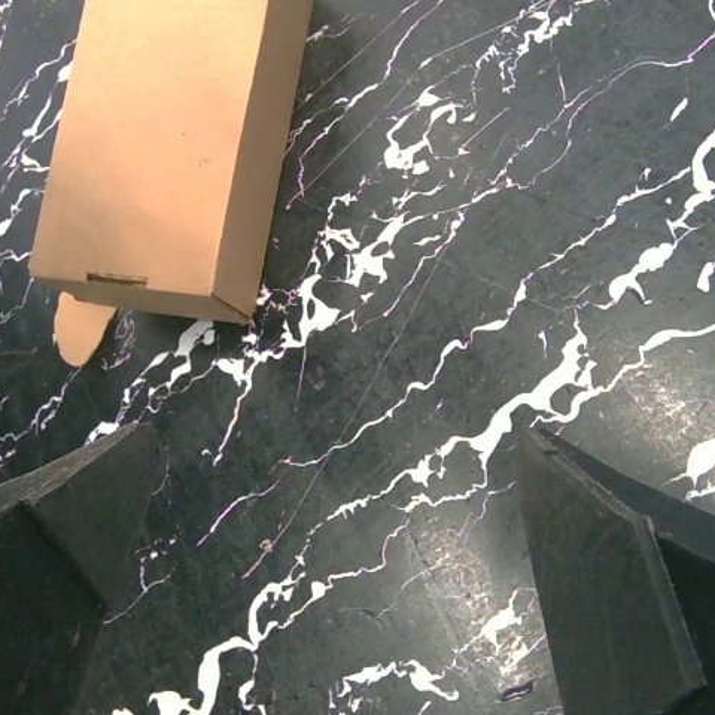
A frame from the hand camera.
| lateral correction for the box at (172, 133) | left |
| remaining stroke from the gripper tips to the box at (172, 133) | 0.18 m |
